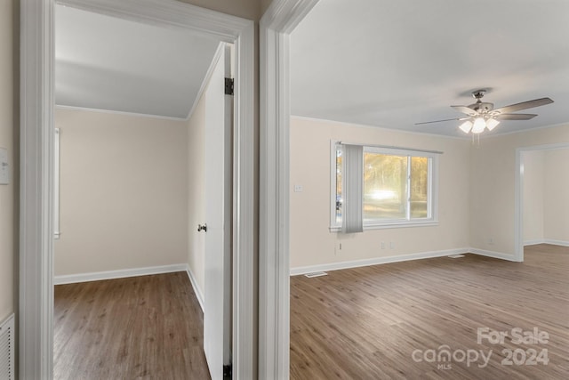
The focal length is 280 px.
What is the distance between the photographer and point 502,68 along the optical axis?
254cm

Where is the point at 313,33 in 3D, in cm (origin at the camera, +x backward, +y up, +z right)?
(-201, 112, 21)

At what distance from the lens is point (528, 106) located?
2648 millimetres

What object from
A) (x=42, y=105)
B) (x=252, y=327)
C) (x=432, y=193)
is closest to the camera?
(x=42, y=105)

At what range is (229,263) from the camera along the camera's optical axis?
1504mm

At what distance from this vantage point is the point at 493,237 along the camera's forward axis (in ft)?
17.9

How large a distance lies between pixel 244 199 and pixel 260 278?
15.6 inches

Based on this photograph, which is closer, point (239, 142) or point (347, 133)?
point (239, 142)

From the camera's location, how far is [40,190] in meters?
1.04

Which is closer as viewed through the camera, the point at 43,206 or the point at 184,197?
the point at 43,206

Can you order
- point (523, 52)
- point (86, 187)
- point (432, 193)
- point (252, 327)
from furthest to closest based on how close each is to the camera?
point (432, 193)
point (86, 187)
point (523, 52)
point (252, 327)

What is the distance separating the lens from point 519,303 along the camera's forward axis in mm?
3178

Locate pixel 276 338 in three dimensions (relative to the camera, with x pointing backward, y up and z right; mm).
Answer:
(-1322, -702, -36)

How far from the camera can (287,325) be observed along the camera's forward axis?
1345mm

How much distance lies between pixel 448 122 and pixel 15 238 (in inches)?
199

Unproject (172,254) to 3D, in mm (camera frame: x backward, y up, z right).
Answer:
(-4281, -994, -1722)

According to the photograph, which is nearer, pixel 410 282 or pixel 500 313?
pixel 500 313

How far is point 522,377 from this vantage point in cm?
193

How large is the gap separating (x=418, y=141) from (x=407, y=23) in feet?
12.3

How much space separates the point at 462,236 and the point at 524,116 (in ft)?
11.2

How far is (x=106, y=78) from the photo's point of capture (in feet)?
9.18

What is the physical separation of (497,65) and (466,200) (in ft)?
13.3

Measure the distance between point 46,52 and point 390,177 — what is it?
16.5ft
